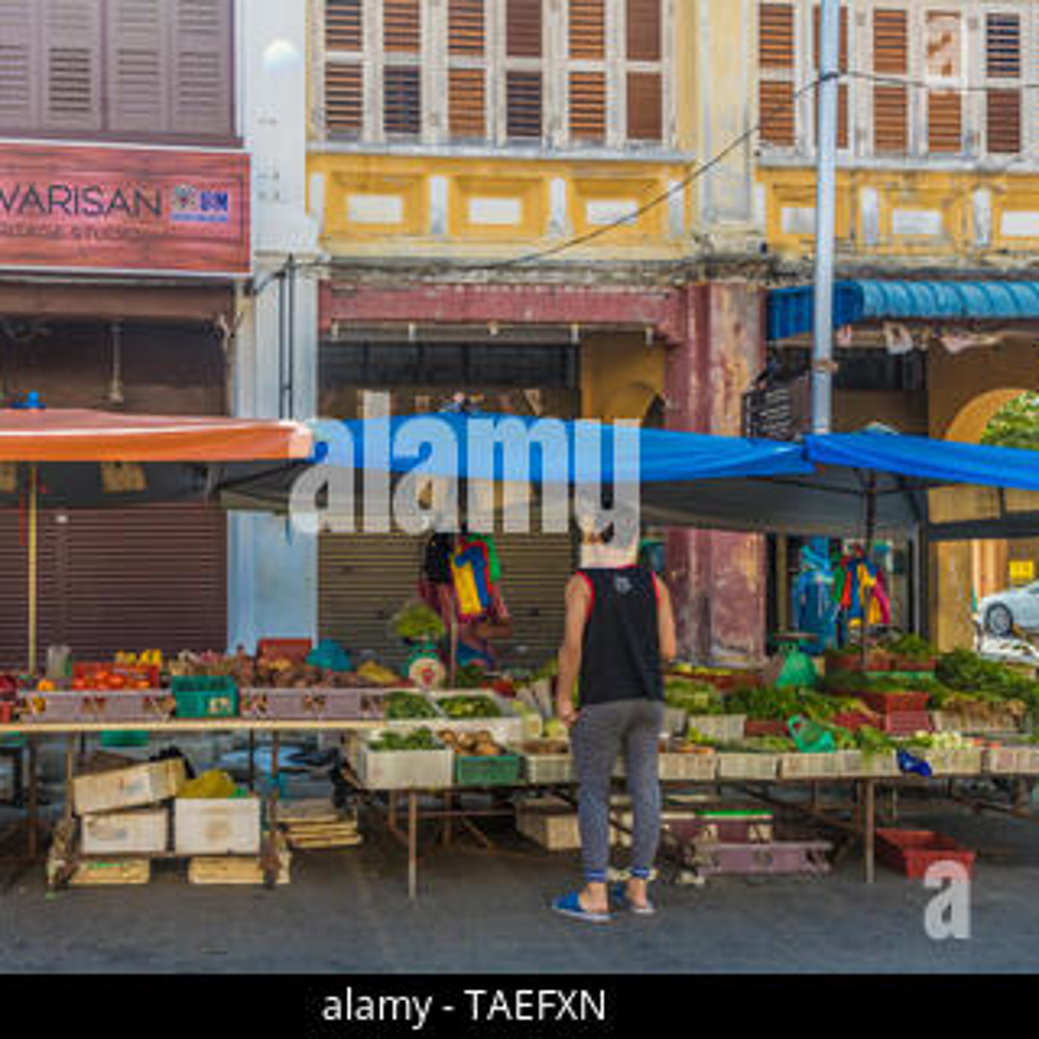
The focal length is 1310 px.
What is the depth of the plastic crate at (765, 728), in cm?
832.8
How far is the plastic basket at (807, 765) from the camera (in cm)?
748.4
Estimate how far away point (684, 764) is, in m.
7.416
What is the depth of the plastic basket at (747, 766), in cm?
745.3
